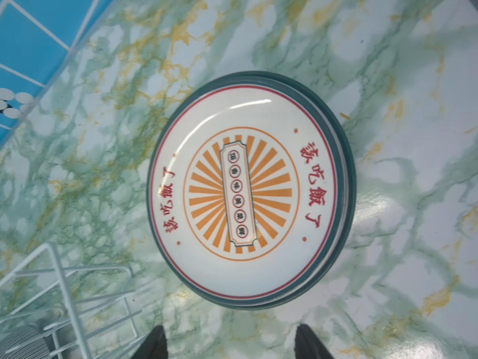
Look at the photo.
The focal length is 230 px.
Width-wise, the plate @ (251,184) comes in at 19 cm.
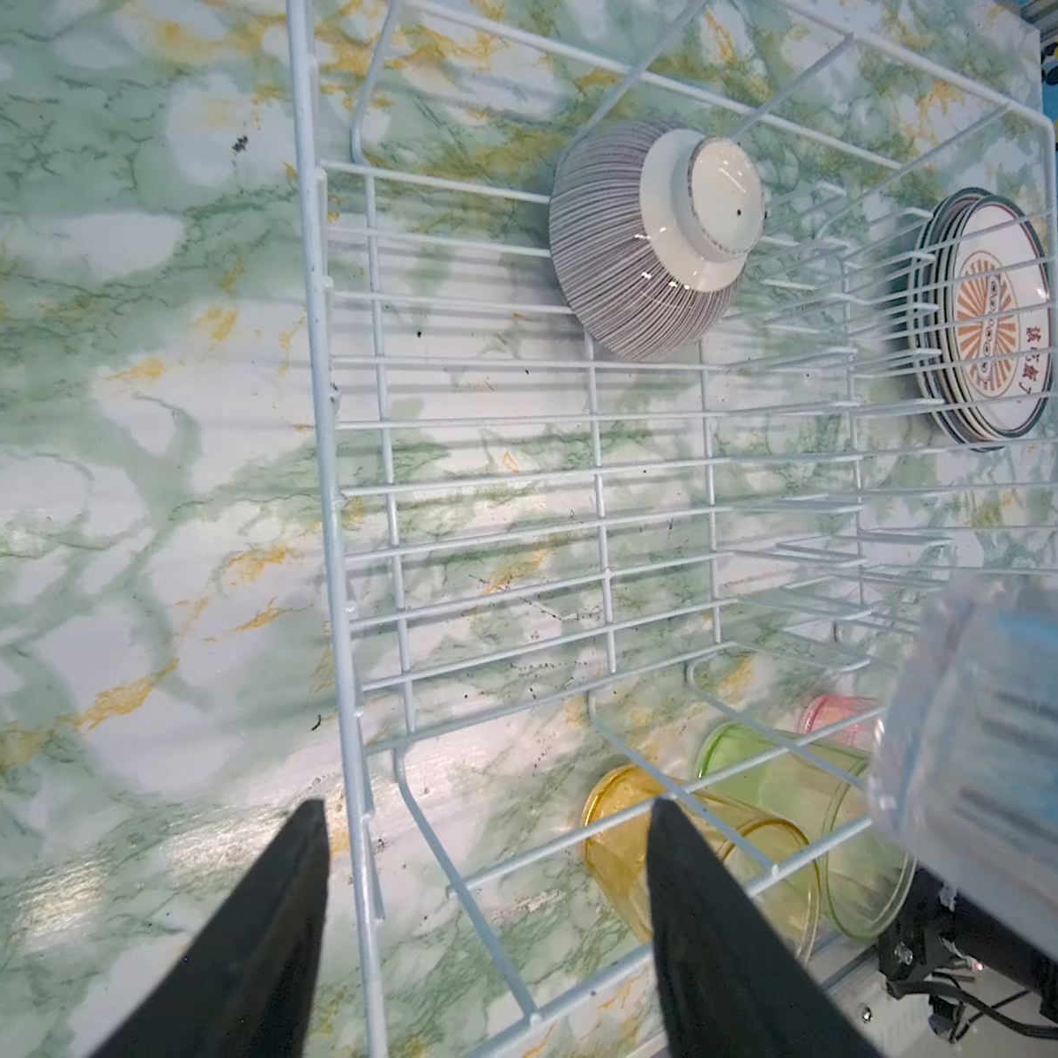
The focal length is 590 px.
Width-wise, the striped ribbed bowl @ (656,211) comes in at 9 cm.
